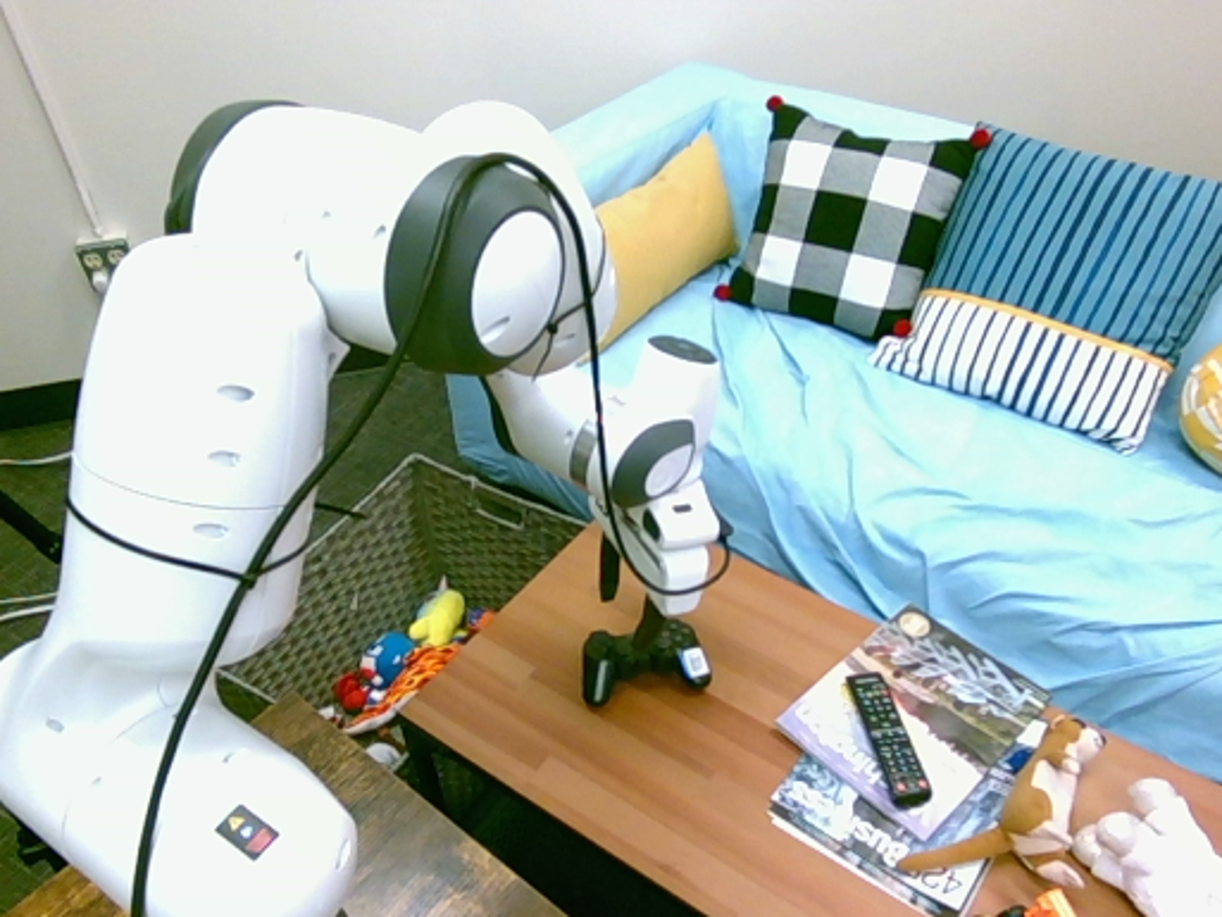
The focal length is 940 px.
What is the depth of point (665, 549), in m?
0.90
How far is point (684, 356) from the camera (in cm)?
83.2
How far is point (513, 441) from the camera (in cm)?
85.5
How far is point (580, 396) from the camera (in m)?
0.82
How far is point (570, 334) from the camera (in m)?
0.60
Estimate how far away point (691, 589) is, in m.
0.93
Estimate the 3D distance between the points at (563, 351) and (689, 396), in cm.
24.7
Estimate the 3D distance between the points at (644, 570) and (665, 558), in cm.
6.6
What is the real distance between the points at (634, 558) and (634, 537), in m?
0.02
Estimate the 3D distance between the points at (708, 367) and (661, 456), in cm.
10.4
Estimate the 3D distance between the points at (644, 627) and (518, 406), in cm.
30.0
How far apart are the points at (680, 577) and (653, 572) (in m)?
0.04
